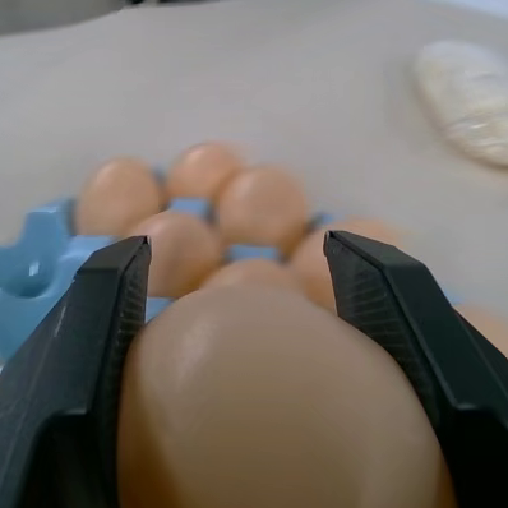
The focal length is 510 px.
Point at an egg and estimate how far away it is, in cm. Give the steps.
Position in the image: (121, 194)
Edges: (75, 222), (154, 174)
Apparent size = sqrt((154 - 75)^2 + (222 - 174)^2) = 92 px
True size: about 4.2 cm
Depth = focal length * true size / apparent size = 510 * 4.2 / 92 = 23.3 cm
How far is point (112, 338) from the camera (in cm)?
6.4
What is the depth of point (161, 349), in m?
0.068
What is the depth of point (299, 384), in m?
0.062
